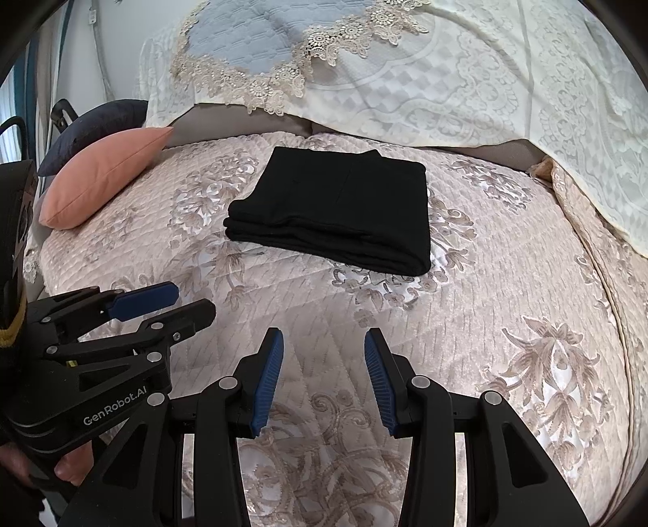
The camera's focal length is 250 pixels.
Input: I'd like the distance from the camera to the surface at (303, 481). Answer in cm. Digits only.
Output: 11.1
Input: Pick the farther one: the surface at (278, 267) or the surface at (201, 388).
Output: surface at (278, 267)
Input: Not the pixel distance, the real one: how far is the surface at (278, 267) from the surface at (363, 180)? Answer in cm. Digits only.
Output: 13.8
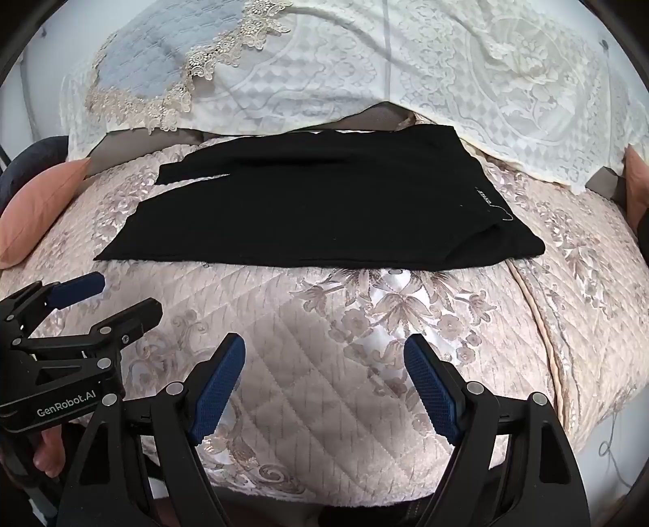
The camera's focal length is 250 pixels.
Input: I'd like the distance from the camera to the surface at (506, 367). Answer in cm. Digits only.
Output: 15.2
Input: Pick the farther one: the surface at (335, 71) or the surface at (396, 262).
Output: surface at (335, 71)
Input: Not the pixel distance, the real one: how far is the surface at (396, 262) from the surface at (370, 254)? Answer in cm. Digits only.
Output: 2.5
